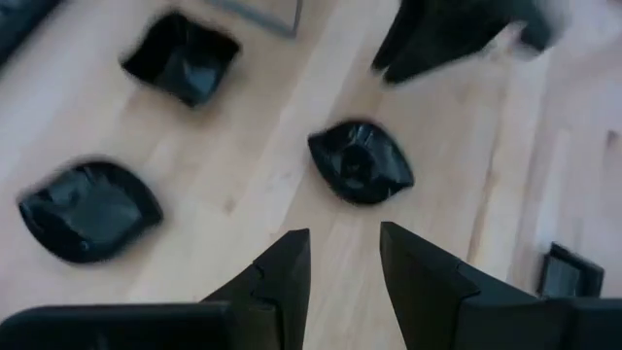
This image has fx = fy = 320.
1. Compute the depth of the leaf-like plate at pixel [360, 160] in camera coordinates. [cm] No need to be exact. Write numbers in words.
thirty centimetres
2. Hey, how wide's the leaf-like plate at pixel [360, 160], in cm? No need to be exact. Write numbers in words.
eight centimetres
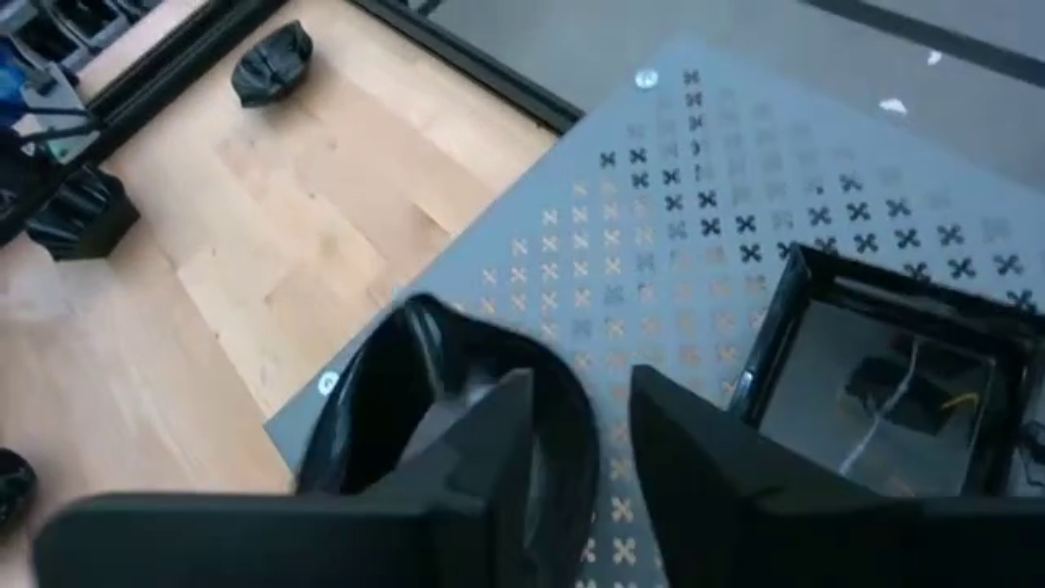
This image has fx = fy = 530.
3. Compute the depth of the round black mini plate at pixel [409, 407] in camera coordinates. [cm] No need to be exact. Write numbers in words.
sixteen centimetres
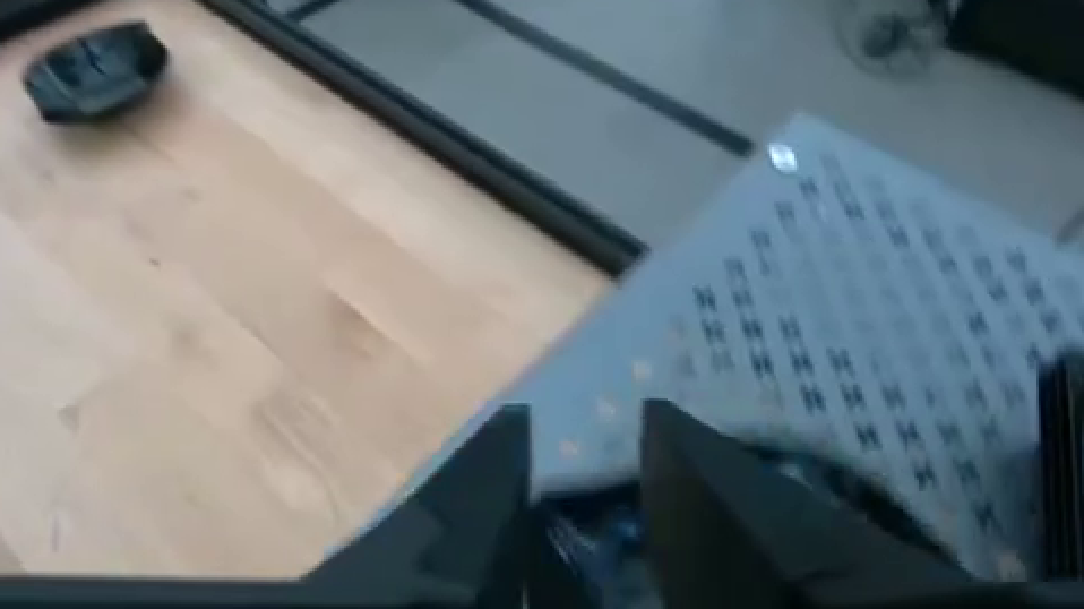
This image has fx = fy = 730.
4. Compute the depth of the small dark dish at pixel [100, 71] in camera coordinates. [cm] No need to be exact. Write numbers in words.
forty-seven centimetres
